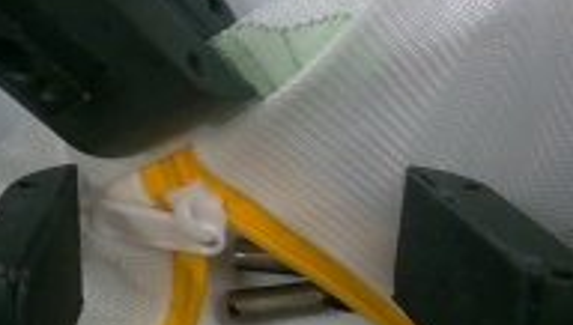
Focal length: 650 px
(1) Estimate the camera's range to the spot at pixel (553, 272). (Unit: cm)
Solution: Looks like 6.8cm.
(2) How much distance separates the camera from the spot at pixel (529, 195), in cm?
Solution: About 11.2cm.
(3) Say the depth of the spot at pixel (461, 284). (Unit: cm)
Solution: About 7.9cm from the camera.
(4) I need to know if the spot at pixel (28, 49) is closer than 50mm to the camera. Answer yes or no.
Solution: no
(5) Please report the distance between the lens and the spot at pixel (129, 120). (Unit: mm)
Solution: Estimated at 75mm.
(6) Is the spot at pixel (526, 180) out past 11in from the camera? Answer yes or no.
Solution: no
